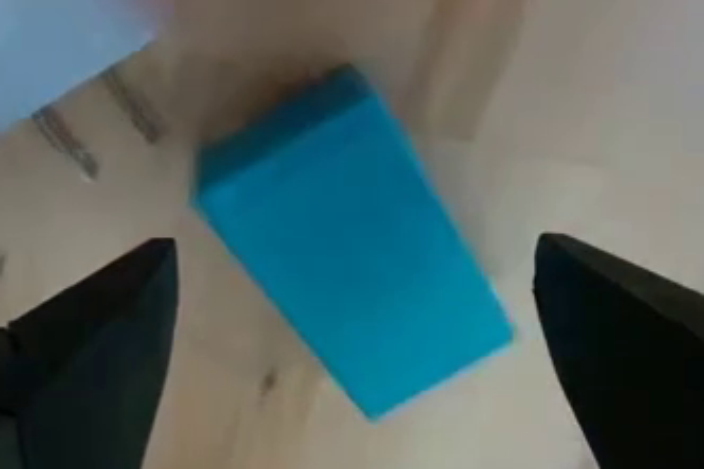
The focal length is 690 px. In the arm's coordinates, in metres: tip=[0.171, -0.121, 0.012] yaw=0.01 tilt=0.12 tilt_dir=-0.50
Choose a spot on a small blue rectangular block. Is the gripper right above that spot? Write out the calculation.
Small blue rectangular block: at (317, 200)
Where the gripper would land: (361, 237)
Gap right in the picture: about -0.008 m
Gap up in the picture: about 0.008 m
Picture right, in the arm's axes = (cos(yaw), sin(yaw)) = (cos(0.01), sin(0.01)) = (1.000, 0.010)
Picture up, in the arm's axes = (-sin(yaw), cos(yaw)) = (-0.010, 1.000)
Move = gap right * picture right + gap up * picture up = -0.008 * (1.000, 0.010) + 0.008 * (-0.010, 1.000) = (-0.008, 0.008) m
Target = tip + move = (0.171, -0.121) + (-0.008, 0.008) = (0.163, -0.113) m
Length of the move = sqrt((-0.008)^2 + 0.008^2) = 0.011 m
Lined up (within 0.02 m)? 0.011 < 0.02, so yes
